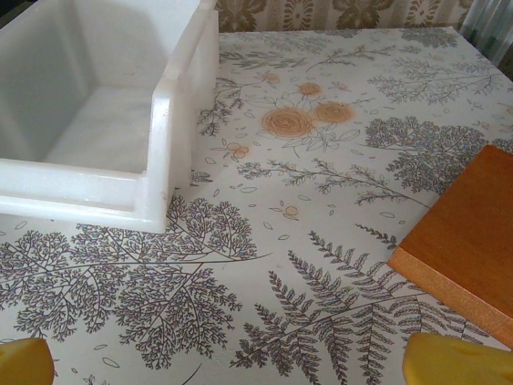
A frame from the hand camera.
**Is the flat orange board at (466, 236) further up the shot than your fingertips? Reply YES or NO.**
YES.

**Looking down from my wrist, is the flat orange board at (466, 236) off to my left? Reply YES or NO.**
NO

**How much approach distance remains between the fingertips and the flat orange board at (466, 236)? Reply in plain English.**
Looks like 9.4 centimetres.

